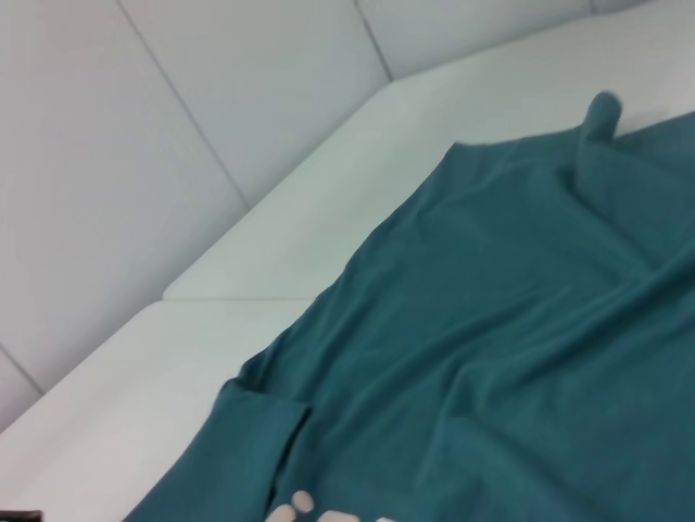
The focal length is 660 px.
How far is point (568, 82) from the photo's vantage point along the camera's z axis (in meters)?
0.76

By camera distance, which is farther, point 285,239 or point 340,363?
point 285,239

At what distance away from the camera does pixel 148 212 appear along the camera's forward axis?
3.001 ft

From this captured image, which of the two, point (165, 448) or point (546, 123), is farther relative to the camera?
point (546, 123)

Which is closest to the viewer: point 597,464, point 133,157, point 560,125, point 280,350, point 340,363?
point 597,464

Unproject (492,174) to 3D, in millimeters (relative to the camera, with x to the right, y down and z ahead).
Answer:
(135, -87, 643)

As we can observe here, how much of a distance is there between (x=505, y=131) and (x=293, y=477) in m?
0.48

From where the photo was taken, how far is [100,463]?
1.926 feet

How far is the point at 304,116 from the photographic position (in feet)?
3.57

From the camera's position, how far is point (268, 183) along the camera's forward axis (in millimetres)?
1048

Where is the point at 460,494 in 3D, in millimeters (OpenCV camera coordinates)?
(57, 122, 350)

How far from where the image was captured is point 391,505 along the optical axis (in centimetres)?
37.0

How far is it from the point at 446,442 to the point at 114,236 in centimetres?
64.2

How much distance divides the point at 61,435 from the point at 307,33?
71.4 cm

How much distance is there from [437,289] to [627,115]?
0.864 feet

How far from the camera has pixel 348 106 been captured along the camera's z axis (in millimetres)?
1149

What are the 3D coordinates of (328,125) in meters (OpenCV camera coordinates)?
(-0.043, -0.236, 1.122)

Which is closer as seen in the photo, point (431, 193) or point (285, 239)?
point (431, 193)

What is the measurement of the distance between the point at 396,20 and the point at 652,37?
0.46 meters

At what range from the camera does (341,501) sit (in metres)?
0.39

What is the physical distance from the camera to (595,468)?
1.061ft

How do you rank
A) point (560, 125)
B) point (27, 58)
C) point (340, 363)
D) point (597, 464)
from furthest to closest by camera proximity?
point (27, 58) → point (560, 125) → point (340, 363) → point (597, 464)

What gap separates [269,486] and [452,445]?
4.79 inches
